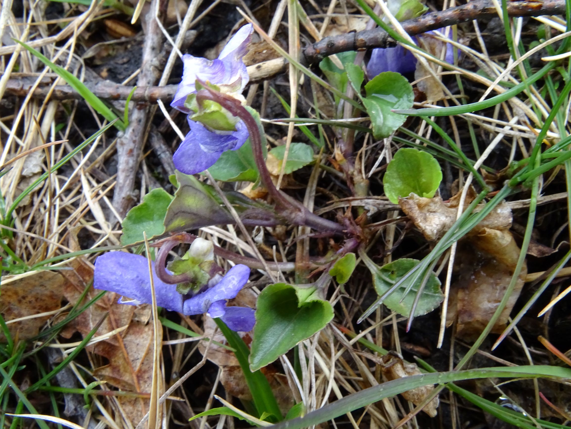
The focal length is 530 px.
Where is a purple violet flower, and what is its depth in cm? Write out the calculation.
Location: (166, 294)
Endpoints: (95, 271), (253, 310)
Apparent size = sqrt((253 - 95)^2 + (310 - 271)^2) = 163 px
True size: about 1.9 cm
Distance = focal length * true size / apparent size = 530 * 1.9 / 163 = 6.2 cm
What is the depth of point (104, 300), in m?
0.080
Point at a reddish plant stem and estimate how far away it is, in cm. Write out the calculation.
Location: (265, 176)
Endpoints: (204, 83), (317, 230)
Apparent size = sqrt((317 - 204)^2 + (230 - 83)^2) = 185 px
True size: about 2.3 cm
Distance = focal length * true size / apparent size = 530 * 2.3 / 185 = 6.6 cm
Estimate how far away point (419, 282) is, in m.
0.068
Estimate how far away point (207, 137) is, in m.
0.062
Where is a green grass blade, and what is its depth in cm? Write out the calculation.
Location: (479, 103)
Endpoints: (396, 113), (554, 66)
Apparent size = sqrt((554 - 396)^2 + (113 - 66)^2) = 165 px
True size: about 2.0 cm
Distance = focal length * true size / apparent size = 530 * 2.0 / 165 = 6.4 cm
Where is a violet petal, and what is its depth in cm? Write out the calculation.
Location: (133, 280)
Endpoints: (95, 262), (182, 305)
Apparent size = sqrt((182 - 95)^2 + (305 - 262)^2) = 97 px
True size: about 1.1 cm
Distance = focal length * true size / apparent size = 530 * 1.1 / 97 = 6.0 cm
